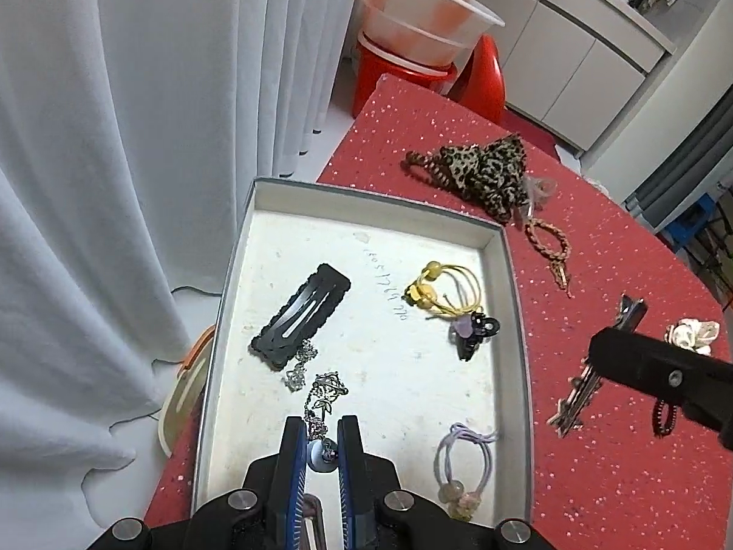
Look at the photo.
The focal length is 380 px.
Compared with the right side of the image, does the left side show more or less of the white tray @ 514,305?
less
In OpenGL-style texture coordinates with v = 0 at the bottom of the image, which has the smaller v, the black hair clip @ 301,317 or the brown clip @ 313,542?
the brown clip
